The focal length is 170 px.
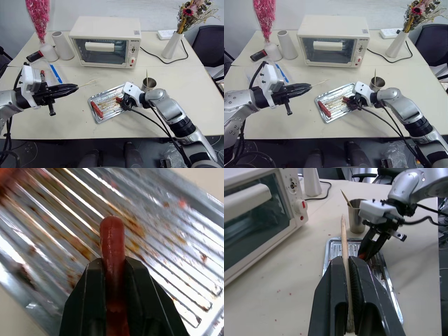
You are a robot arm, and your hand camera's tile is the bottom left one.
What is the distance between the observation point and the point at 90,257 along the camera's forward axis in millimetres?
126

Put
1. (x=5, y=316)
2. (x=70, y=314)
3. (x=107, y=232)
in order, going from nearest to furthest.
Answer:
1. (x=70, y=314)
2. (x=107, y=232)
3. (x=5, y=316)

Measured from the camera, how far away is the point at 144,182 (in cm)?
14.9

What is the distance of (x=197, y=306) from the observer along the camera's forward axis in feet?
0.393

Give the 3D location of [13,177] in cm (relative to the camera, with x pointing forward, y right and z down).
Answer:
(14.6, -8.7, -6.6)

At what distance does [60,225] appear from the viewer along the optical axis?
134 mm

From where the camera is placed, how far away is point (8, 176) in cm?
14.2

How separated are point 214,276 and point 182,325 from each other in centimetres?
8.4

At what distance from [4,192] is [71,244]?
3.03 inches

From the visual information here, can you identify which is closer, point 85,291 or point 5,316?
point 85,291

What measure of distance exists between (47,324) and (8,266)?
51 millimetres

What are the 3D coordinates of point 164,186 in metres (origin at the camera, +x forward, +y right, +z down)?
(0.148, 0.045, -0.056)

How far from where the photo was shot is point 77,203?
142 millimetres

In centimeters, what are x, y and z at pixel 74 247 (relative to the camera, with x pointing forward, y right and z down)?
(12.8, -2.8, -0.3)

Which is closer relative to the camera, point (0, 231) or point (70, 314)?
point (70, 314)

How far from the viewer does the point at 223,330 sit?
0.114 meters

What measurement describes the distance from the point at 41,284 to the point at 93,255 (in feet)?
0.136

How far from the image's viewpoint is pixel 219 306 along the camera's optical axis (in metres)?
0.120

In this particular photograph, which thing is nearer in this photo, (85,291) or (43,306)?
(85,291)

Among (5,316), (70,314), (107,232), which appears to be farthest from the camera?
(5,316)

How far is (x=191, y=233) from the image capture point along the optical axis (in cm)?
13.6

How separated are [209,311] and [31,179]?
175mm

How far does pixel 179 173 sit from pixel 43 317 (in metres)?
0.160
